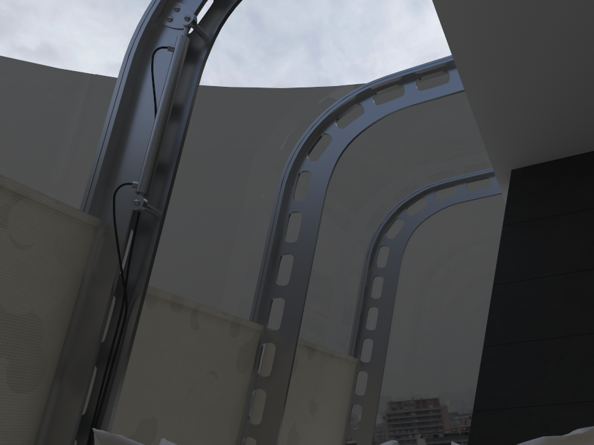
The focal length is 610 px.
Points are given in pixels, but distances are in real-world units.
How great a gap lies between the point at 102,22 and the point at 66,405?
5.28 ft

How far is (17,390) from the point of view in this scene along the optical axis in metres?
2.25

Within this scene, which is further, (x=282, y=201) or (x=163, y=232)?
(x=282, y=201)

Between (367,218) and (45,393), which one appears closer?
(45,393)

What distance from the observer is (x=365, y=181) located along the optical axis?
513 cm

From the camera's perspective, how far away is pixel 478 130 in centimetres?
482

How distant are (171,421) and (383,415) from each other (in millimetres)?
2724

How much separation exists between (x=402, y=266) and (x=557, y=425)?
203cm

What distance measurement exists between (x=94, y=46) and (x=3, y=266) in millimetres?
1017

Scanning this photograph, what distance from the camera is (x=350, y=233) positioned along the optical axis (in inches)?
210

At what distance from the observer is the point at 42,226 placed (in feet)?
7.56

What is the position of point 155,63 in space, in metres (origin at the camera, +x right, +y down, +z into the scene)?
(-0.64, -0.73, 2.76)

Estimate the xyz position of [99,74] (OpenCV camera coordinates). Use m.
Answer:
(-0.86, -0.64, 2.61)

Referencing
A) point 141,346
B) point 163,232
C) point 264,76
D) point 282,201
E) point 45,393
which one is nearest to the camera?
point 45,393

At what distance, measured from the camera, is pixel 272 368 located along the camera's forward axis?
3.82 meters

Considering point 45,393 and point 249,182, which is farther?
point 249,182

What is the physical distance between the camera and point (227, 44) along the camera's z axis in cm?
326

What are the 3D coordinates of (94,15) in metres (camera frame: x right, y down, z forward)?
(-0.86, -0.88, 2.56)

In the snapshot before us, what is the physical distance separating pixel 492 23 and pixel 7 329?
2.63 m

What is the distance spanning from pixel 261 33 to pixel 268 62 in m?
0.21

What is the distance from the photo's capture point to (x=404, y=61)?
12.8ft

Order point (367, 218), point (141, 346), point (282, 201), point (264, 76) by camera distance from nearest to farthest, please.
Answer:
point (141, 346), point (264, 76), point (282, 201), point (367, 218)

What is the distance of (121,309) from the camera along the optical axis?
248 centimetres
